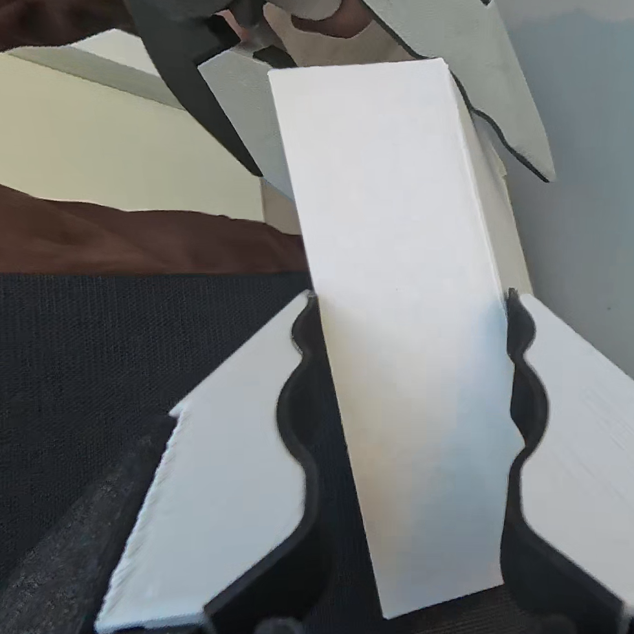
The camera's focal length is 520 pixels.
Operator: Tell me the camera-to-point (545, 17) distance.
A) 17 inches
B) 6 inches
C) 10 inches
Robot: C
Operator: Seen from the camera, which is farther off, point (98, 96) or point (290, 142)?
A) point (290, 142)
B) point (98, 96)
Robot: B
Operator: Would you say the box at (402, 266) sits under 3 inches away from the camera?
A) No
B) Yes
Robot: A
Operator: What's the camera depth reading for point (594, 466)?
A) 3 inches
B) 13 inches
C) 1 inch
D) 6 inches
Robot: A
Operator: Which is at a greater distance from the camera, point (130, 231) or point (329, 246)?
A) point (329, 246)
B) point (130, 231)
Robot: B
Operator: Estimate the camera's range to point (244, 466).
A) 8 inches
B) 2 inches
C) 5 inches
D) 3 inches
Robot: D
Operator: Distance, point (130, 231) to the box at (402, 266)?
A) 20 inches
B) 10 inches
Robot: B
